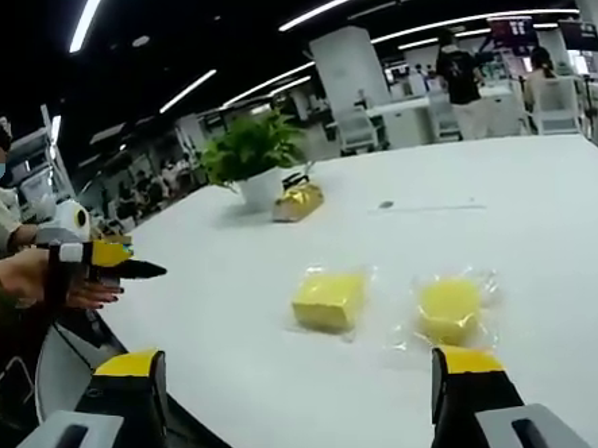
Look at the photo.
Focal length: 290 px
Based on the photo, the length of the leafy green plant is estimated at 35cm.
The estimated depth of the leafy green plant from the camera is 87cm.
